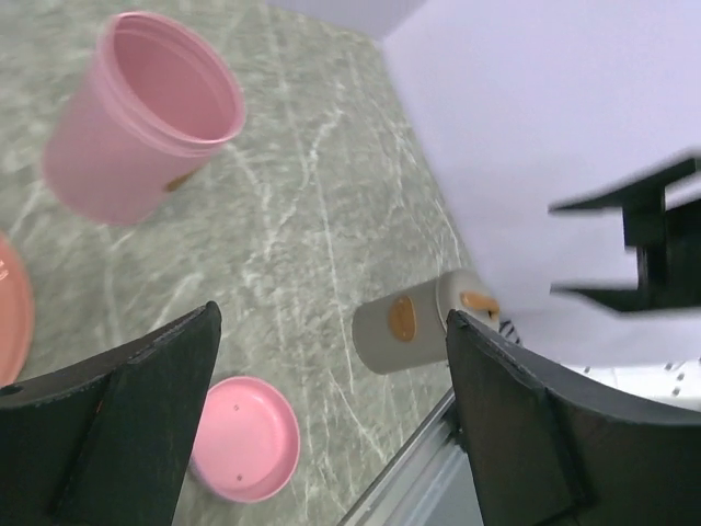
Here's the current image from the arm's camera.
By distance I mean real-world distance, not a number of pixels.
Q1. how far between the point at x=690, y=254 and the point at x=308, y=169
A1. 46.4 centimeters

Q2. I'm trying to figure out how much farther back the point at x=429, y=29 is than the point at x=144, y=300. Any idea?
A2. 52.3 centimeters

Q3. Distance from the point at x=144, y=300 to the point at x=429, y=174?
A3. 68.5 centimeters

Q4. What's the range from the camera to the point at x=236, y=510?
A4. 39.4 centimeters

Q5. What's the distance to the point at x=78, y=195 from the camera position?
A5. 36.2 centimeters

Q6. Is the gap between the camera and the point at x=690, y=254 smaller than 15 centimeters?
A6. no

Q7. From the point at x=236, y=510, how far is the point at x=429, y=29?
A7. 94.7 centimeters

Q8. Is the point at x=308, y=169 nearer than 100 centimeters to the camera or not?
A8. yes

